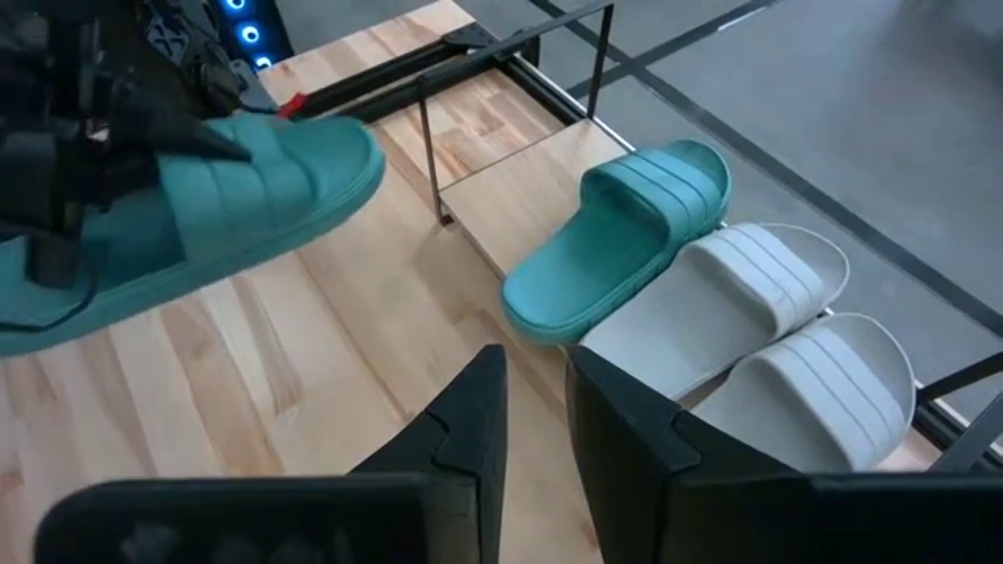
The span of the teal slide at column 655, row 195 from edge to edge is 4.0 inches.
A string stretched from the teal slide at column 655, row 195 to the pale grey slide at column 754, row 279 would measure 4.0 inches.
